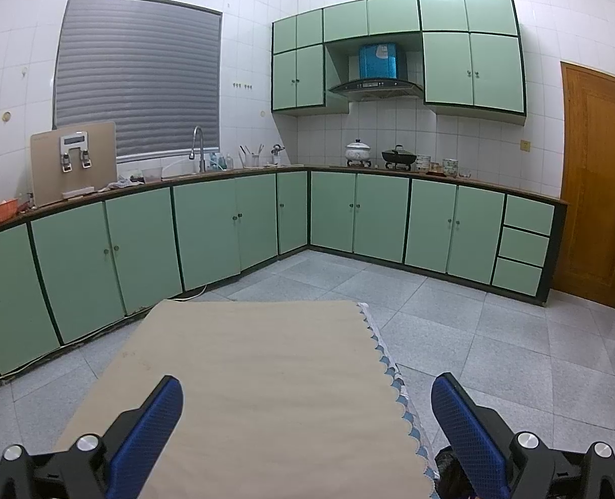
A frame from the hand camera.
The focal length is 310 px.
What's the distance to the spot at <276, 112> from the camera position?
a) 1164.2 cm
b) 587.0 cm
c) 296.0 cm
c

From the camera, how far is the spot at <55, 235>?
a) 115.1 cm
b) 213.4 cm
a

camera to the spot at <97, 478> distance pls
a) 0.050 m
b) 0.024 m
a

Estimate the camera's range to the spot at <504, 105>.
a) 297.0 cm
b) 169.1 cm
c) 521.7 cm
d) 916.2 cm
b

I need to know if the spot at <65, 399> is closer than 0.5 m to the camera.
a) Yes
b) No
b

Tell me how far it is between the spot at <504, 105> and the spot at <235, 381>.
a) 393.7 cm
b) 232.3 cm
b

